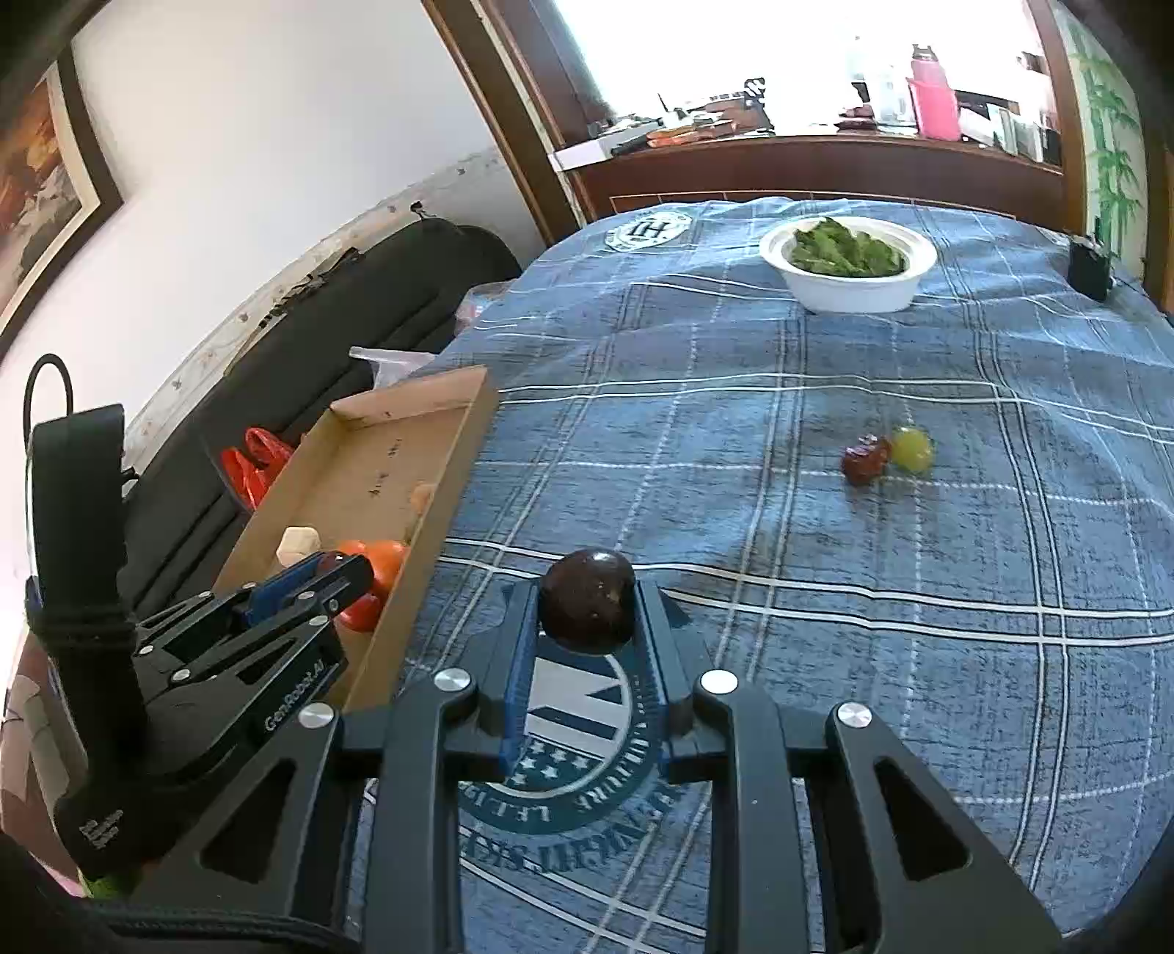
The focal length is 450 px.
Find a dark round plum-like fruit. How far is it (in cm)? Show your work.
Pixel: (588, 591)
Edges: (586, 549), (586, 653)
Size in the image = 653 - 549 = 104 px
True size ≈ 2.8 cm
Depth = focal length * true size / size in the image = 450 * 2.8 / 104 = 12.1 cm
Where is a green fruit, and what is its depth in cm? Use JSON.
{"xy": [910, 448], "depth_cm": 18.6}
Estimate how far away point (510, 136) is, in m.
1.086
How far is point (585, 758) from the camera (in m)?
0.164
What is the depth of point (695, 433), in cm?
27.2
